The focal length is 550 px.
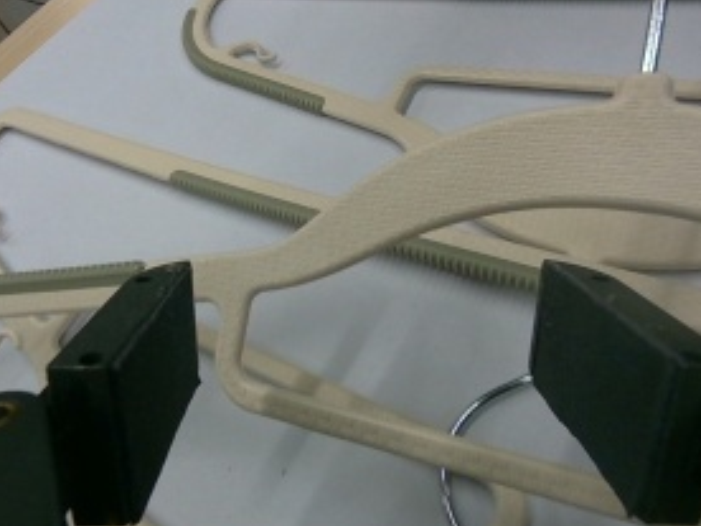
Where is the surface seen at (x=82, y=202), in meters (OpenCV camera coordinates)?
(-0.111, -0.025, 0.221)

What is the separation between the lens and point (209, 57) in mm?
250

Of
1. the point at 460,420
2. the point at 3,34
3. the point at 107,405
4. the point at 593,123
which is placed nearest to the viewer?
the point at 107,405

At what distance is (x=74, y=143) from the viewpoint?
241 mm

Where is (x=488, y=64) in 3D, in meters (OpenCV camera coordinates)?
(0.051, -0.073, 0.206)

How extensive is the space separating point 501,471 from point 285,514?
54 mm

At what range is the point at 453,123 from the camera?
19.4 cm

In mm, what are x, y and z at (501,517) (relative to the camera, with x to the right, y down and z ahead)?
(34, 58, 127)

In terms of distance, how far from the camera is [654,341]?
72 mm

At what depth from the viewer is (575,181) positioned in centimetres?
9.8

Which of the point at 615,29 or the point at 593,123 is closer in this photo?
the point at 593,123

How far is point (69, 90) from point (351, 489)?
24.1 centimetres

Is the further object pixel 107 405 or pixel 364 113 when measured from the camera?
pixel 364 113

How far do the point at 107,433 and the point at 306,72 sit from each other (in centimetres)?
19.3

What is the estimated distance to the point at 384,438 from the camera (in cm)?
13.8

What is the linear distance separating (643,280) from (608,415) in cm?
8.0

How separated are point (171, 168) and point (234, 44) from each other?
0.075m

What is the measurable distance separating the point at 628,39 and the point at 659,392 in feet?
0.549

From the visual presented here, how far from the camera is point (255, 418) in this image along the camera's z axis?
15.3cm

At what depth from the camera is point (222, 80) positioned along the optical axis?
240 mm

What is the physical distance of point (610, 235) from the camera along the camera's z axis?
155 mm

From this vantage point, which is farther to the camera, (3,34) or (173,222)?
(3,34)

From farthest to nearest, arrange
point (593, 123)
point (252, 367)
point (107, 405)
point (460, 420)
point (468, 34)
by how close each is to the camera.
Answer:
1. point (468, 34)
2. point (252, 367)
3. point (460, 420)
4. point (593, 123)
5. point (107, 405)
